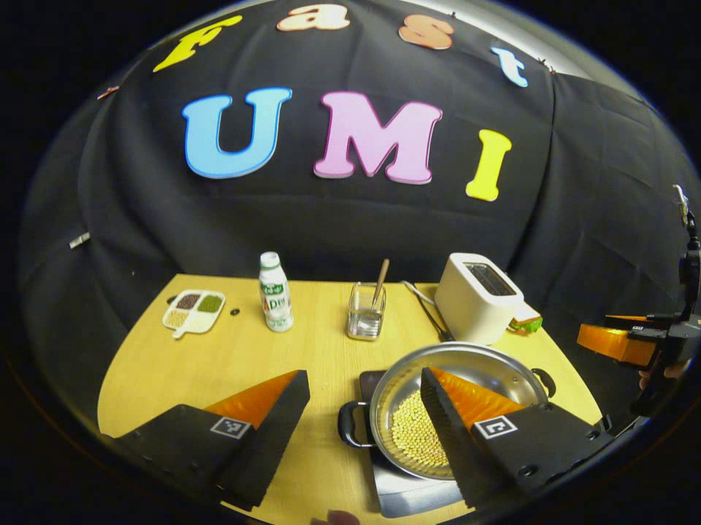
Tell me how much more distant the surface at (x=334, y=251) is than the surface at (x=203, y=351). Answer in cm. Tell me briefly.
31.9 centimetres more distance.
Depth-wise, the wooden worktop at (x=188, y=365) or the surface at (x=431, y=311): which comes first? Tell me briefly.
The nearer one is the wooden worktop at (x=188, y=365).
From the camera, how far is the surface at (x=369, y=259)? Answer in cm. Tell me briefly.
Roughly 76.5 centimetres from the viewpoint.
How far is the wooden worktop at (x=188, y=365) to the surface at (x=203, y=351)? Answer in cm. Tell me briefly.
They're about 5.7 centimetres apart.
